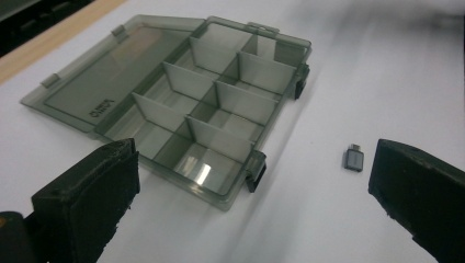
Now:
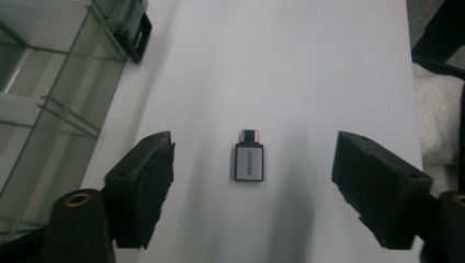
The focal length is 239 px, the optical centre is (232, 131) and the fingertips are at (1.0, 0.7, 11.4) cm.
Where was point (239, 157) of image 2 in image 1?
[350, 155]
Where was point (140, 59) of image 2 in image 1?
[299, 98]
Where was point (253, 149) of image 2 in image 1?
[357, 153]
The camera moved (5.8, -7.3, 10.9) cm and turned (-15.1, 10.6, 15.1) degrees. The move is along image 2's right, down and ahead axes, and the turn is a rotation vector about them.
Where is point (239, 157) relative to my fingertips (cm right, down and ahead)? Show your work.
In image 1: (350, 155)
Lens distortion: small
With the camera's turn undone = (350, 155) rotated by (15.1, -10.6, -15.1) degrees = (295, 68)
Shift in y = 68 − 157 = -89 px
Pixels from centre = 68 − 131 = -63 px
Depth = (focal length × move down − pixels from centre × move ahead) / shift = (239 × (-7.3) − (-63) × 10.9) / (-89) = (-1744.7 − (-686.7)) / (-89) = -1058 / (-89) = 11.9 cm
Right of the camera = (x − centre x) × depth / focal length = (239 − 232) × 11.9 / 239 = 0.3 cm
Down from the camera = (y − centre y) × depth / focal length = (157 − 131) × 11.9 / 239 = 1.3 cm
From the fingertips = (right, down, depth) − fingertips = (0.3, 1.3, 11.9) − (1.0, 0.7, 11.4) = (-0.7, 0.6, 0.5) cm
Would closing now pinch that exact spot? yes
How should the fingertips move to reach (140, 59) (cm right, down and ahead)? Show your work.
In image 1: (299, 98)
Lens distortion: small
With the camera's turn undone = (299, 98) rotated by (15.1, -10.6, -15.1) degrees = (237, 21)
Shift in x = 237 − 140 = 97 px
Pixels from centre = 237 − 232 = 5 px
Depth = (focal length × move right − pixels from centre × move ahead) / shift = (239 × 5.8 − 5 × 10.9) / 97 = (1386.2 − 54.5) / 97 = 1331.7 / 97 = 13.7 cm
Right of the camera = (x − centre x) × depth / focal length = (140 − 232) × 13.7 / 239 = -5.3 cm
Down from the camera = (y − centre y) × depth / focal length = (59 − 131) × 13.7 / 239 = -4.1 cm
From the fingertips = (right, down, depth) − fingertips = (-5.3, -4.1, 13.7) − (1.0, 0.7, 11.4) = (-6.3, -4.8, 2.3) cm
Would closing now pinch that exact spot? no
